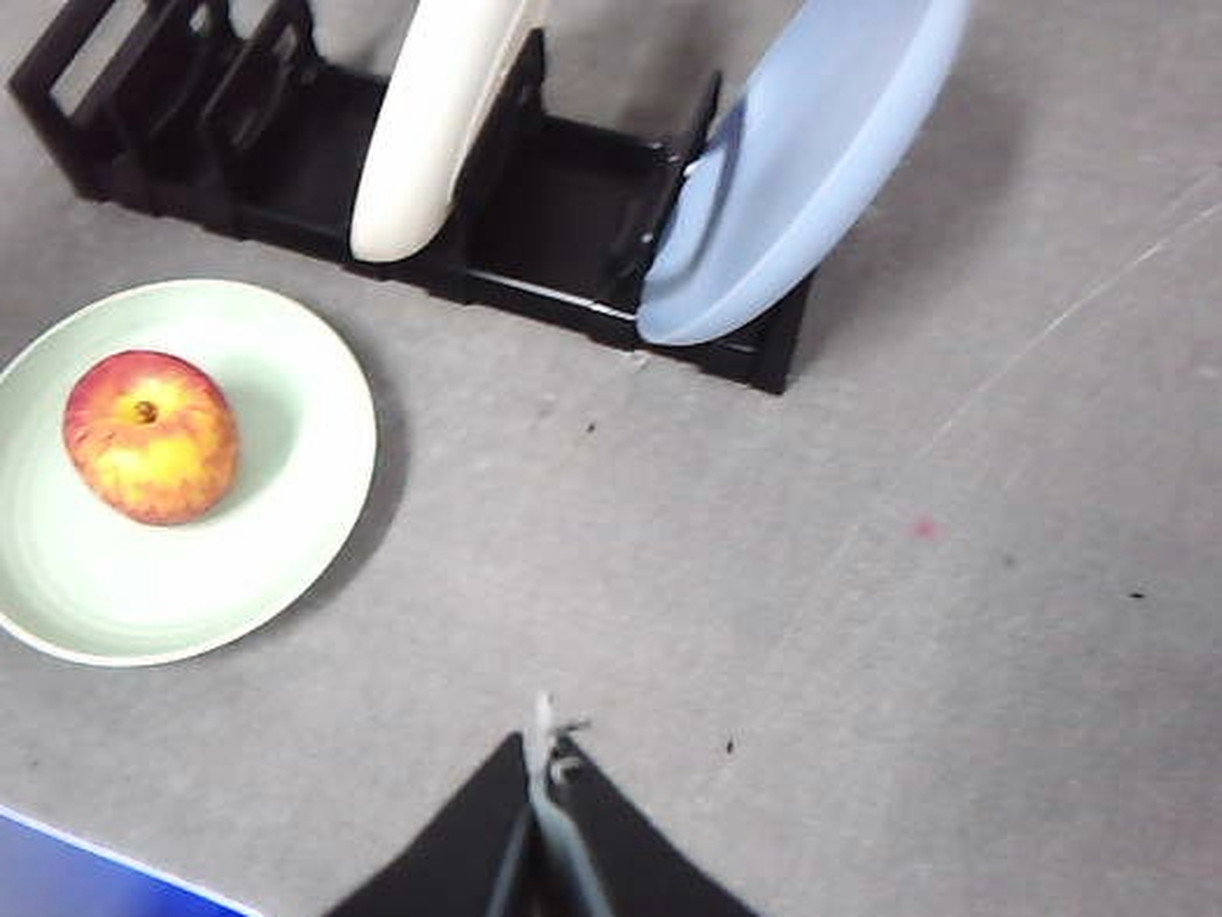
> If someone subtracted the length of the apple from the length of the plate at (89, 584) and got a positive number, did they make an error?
no
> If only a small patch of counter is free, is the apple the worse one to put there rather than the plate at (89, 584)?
no
